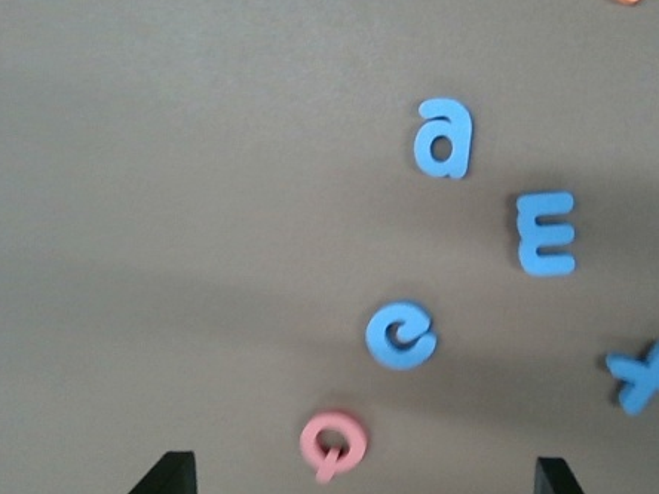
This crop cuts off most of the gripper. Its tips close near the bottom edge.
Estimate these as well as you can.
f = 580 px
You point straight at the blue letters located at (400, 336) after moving 1 centimeter to the right and 2 centimeters up.
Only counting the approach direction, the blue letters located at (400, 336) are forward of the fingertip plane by 11 centimeters.
